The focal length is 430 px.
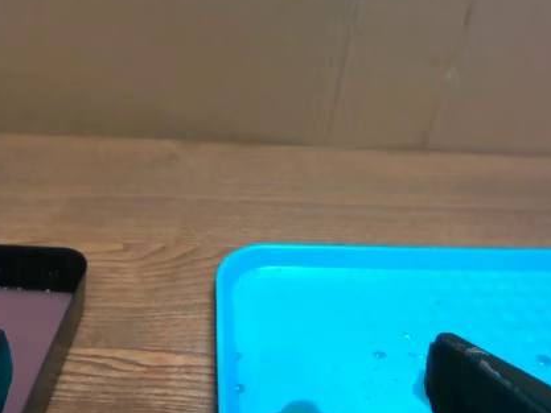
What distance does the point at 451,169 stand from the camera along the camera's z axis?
1.983 ft

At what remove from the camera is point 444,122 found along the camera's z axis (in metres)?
0.631

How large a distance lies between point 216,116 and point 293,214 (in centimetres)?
21.8

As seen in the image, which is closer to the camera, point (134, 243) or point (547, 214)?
point (134, 243)

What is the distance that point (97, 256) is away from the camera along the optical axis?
14.37 inches

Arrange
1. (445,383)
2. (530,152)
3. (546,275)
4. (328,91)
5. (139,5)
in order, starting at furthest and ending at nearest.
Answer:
(530,152) > (328,91) > (139,5) > (546,275) > (445,383)

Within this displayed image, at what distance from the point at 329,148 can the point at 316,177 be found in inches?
4.00

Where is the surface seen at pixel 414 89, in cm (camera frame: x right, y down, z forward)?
(18.3, -15.8, 59.9)

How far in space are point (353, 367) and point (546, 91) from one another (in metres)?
0.512

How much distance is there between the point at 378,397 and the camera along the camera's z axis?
282 mm

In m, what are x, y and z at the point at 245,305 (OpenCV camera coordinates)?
(-0.024, 0.077, 0.335)

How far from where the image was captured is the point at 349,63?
22.53 inches

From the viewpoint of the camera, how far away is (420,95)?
60.6 cm

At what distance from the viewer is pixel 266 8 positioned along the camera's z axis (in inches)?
20.67

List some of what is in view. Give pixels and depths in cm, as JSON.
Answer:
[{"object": "cardboard wall", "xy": [190, 41], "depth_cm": 53.9}]

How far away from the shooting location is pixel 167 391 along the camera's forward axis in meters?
0.265

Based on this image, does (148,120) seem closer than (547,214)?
No

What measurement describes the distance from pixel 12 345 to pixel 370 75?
1.675 ft
